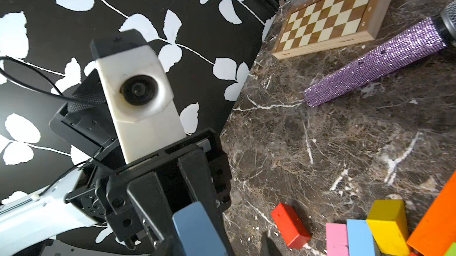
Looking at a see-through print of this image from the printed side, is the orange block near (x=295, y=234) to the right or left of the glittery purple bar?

left

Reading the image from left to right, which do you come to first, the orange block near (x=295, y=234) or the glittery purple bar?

the orange block

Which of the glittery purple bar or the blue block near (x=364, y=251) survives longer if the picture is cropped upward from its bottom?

the glittery purple bar

